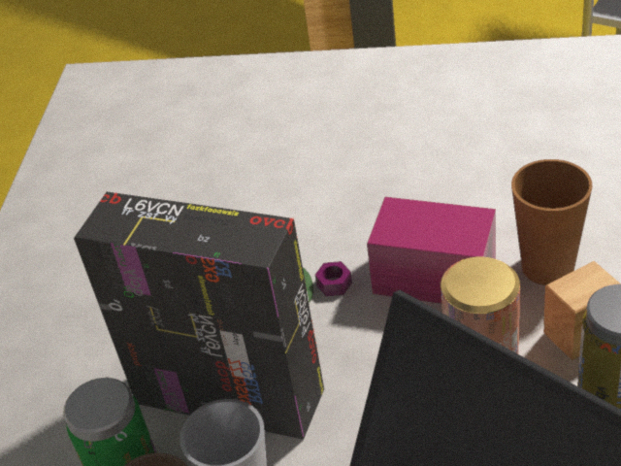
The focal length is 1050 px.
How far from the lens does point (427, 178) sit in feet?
3.87

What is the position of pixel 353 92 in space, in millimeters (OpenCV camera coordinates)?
(54, -176, 1317)

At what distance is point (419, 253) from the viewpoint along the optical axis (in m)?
1.00

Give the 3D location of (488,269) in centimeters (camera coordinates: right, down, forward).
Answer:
(15.2, 3.1, 89.4)

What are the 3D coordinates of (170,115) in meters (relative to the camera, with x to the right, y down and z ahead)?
(-0.177, -0.149, 1.330)

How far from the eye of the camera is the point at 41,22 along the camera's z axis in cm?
281.7

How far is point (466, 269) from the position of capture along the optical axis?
897 mm

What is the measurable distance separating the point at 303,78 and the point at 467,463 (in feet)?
2.25

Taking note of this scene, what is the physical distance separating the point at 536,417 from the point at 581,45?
2.350 ft

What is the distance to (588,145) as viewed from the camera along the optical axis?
118.7 cm

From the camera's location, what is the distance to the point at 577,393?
72.2cm

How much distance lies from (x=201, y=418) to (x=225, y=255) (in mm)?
148

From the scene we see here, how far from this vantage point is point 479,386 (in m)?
0.78

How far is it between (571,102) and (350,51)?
303mm

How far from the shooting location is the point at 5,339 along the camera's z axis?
42.32 inches

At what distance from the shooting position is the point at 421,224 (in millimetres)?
1019

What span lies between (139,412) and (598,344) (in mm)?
384

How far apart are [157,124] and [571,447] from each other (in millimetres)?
750
